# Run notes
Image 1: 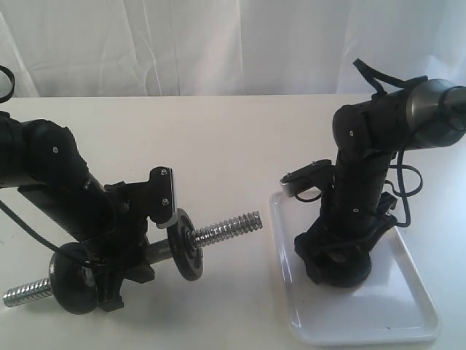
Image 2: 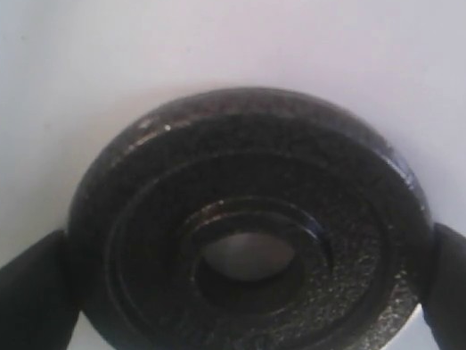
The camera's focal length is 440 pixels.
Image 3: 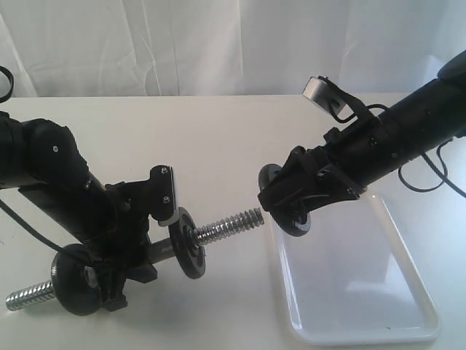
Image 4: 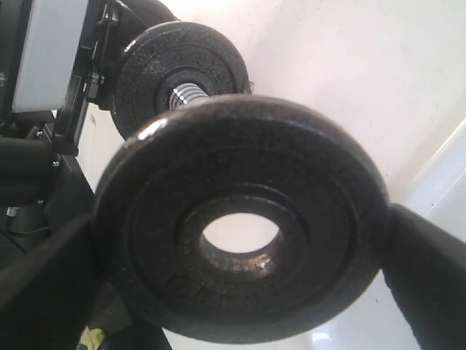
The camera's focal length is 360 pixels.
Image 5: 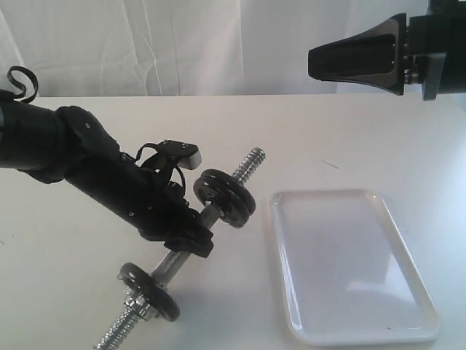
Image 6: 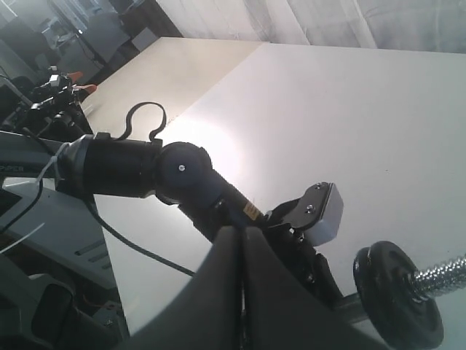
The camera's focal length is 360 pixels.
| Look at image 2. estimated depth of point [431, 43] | 101mm |
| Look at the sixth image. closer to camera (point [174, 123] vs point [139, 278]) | point [139, 278] |
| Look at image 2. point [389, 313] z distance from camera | 106mm |
